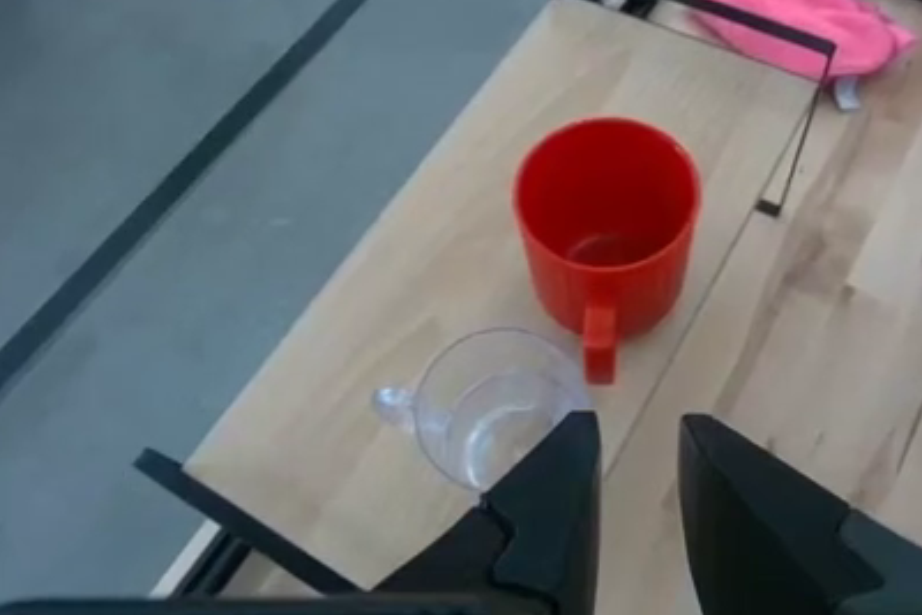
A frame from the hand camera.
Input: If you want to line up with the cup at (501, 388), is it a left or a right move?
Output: Left, judging by the image.
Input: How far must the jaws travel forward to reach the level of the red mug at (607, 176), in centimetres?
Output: 29.1 centimetres along the approach axis.
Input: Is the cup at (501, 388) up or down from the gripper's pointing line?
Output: It's down in the gripper's frame.
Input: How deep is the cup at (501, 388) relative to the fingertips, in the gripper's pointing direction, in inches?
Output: Approx. 10.1 inches.
